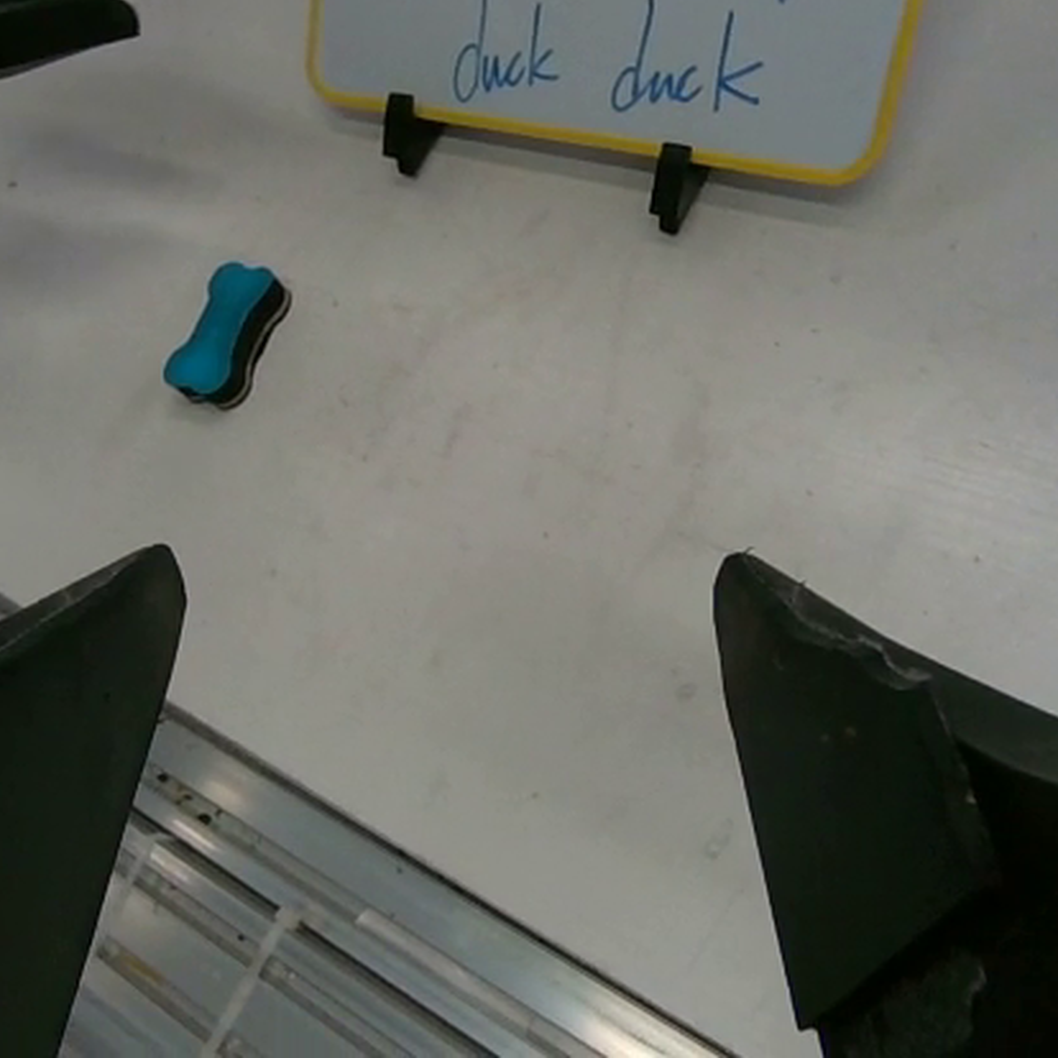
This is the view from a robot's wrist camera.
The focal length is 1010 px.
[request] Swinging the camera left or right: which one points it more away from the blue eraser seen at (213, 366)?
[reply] right
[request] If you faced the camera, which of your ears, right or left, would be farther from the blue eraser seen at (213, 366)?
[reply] left
